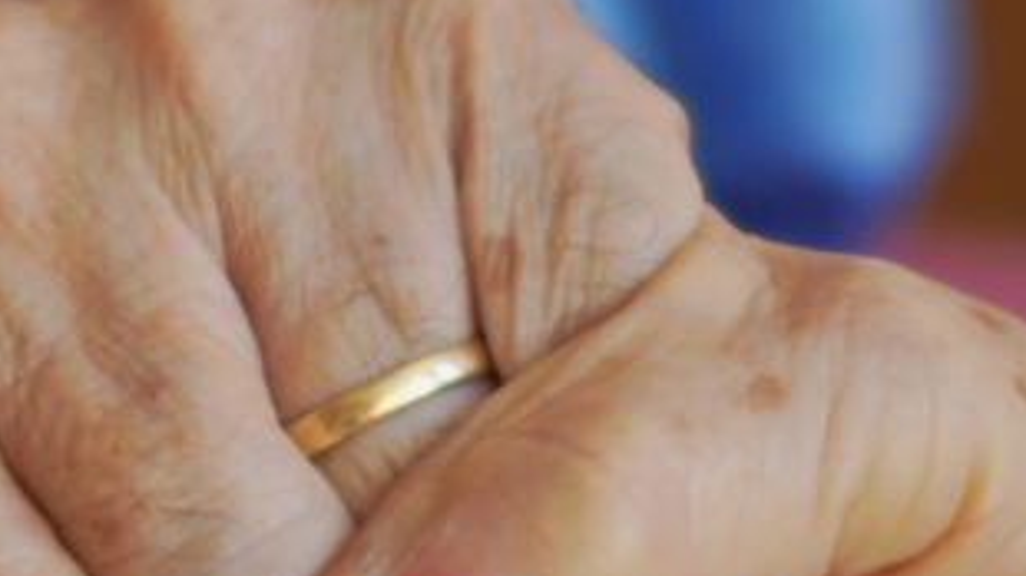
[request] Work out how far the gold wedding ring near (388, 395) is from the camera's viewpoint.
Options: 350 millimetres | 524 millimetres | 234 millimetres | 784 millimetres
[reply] 524 millimetres
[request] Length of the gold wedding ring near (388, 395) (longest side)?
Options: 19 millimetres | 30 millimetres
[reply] 19 millimetres
